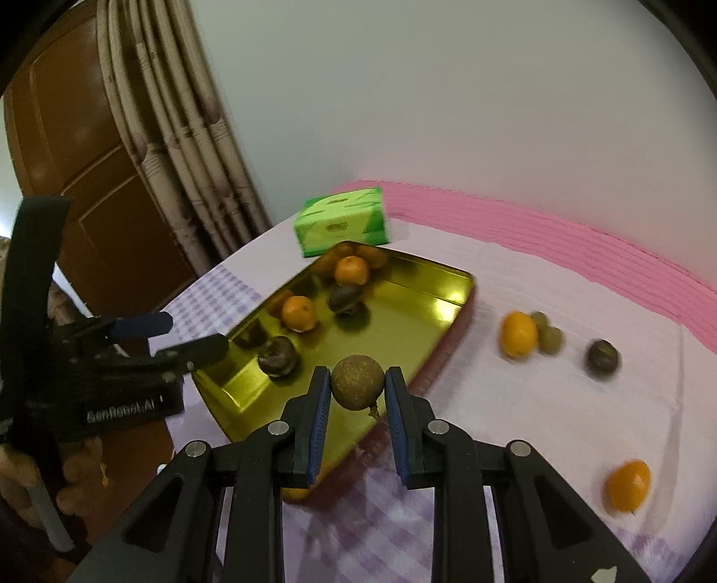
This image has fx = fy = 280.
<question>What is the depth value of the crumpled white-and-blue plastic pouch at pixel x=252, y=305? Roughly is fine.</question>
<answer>not visible</answer>
<question>The rectangular gold metal tray at pixel x=421, y=276 is less than 60 cm from camera, true? (Y/N)</question>
<answer>Y</answer>
<question>Find the depth of the orange fruit at pixel x=519, y=334. Roughly is fine.</question>
<answer>~20 cm</answer>
<question>Estimate how far from the lens point x=300, y=493 is. Roughly is fine.</question>
<answer>~13 cm</answer>
<question>Point to a small round brown fruit.</question>
<answer>x=357, y=382</answer>
<question>closest to cam between point x=231, y=215 and point x=355, y=80?</question>
<answer>point x=355, y=80</answer>
